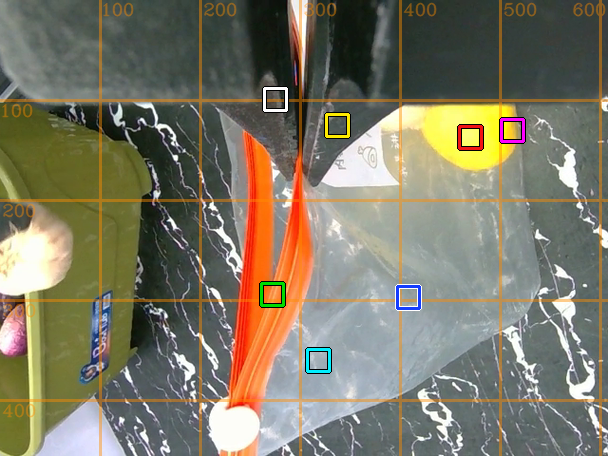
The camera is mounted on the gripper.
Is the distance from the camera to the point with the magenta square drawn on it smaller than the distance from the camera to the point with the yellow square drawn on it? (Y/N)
N
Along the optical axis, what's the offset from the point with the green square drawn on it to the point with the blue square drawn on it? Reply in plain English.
Measured from the camera, the point with the blue square drawn on it sits behind the point with the green square drawn on it by 0.262 meters.
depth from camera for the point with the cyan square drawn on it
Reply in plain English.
Relative to the camera, the point with the cyan square drawn on it sits at a depth of 0.449 meters.
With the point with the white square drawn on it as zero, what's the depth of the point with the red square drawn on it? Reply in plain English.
The extra depth of the point with the red square drawn on it over the point with the white square drawn on it is 0.217 meters.
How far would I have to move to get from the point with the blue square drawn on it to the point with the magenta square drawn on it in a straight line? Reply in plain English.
Between the point with the blue square drawn on it and the point with the magenta square drawn on it, the distance is 0.172 meters.
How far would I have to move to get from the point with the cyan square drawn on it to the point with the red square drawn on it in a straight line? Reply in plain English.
Taking depth into account, the point with the cyan square drawn on it and the point with the red square drawn on it are 0.281 meters apart.
